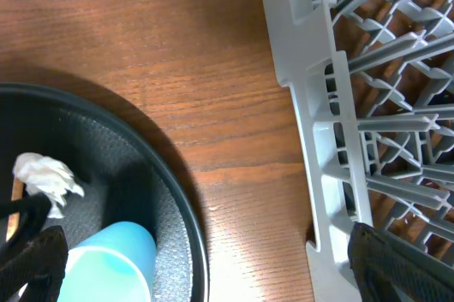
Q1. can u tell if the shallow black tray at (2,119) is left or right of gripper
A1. left

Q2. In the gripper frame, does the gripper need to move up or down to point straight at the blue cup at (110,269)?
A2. down

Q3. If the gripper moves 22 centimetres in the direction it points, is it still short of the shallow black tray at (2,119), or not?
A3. No

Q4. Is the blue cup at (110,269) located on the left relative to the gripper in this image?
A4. Yes

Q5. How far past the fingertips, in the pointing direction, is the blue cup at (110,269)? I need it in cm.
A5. 10.9

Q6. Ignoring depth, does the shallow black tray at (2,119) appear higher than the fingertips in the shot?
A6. Yes

